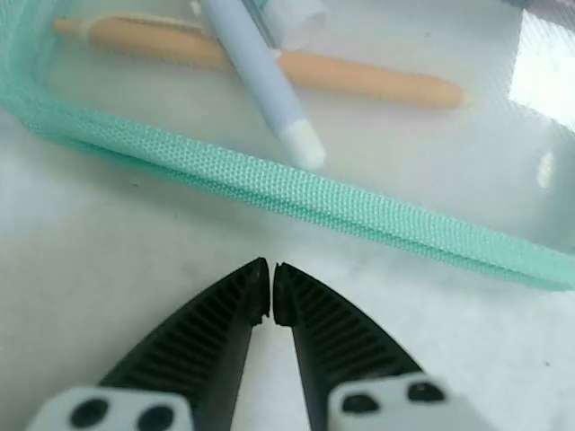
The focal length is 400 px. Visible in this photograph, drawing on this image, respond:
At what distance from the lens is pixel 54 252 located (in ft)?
0.504

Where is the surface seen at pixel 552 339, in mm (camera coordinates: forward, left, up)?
(166, -104, -51)

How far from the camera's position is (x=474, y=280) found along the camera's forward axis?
165 mm

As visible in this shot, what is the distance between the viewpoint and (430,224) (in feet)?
0.443

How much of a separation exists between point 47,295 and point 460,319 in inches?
6.30

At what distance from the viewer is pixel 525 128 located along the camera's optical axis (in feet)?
0.568

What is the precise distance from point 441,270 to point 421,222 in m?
0.040

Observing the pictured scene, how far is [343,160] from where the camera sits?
0.166m

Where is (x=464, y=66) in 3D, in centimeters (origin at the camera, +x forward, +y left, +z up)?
(17.5, -7.1, 6.4)

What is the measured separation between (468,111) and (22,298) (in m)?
0.191

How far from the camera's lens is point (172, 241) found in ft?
0.515

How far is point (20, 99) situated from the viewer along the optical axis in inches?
5.17

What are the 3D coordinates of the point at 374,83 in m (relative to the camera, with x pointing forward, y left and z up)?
(0.166, -0.031, 0.054)

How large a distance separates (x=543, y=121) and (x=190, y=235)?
15.5cm

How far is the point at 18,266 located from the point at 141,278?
45 millimetres

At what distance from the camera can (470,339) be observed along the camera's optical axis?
0.535 feet

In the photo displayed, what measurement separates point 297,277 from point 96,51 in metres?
0.122

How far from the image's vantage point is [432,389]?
76 mm
